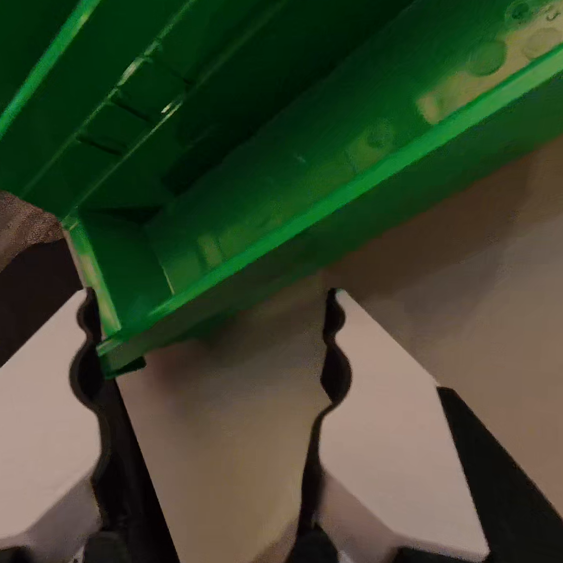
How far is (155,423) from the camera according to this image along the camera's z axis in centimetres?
24.1

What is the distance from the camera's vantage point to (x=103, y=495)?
0.063 meters

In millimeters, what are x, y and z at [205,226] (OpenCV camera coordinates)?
(-44, -29, 221)

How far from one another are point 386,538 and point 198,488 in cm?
19.8

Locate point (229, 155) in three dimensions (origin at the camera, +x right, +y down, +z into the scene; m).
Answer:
(-0.030, -0.064, 0.216)

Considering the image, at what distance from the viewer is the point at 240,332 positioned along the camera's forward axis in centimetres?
22.1

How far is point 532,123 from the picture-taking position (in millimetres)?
120

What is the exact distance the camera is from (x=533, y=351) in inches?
6.72

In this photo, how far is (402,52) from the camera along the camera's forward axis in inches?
7.39

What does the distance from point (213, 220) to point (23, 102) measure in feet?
0.338

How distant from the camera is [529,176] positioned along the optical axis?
17.5 cm

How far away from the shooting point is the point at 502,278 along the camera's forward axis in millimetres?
176

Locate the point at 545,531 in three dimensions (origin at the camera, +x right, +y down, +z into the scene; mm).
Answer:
(40, 39, 66)

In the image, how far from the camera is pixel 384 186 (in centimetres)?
10.4

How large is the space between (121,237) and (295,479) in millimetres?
161
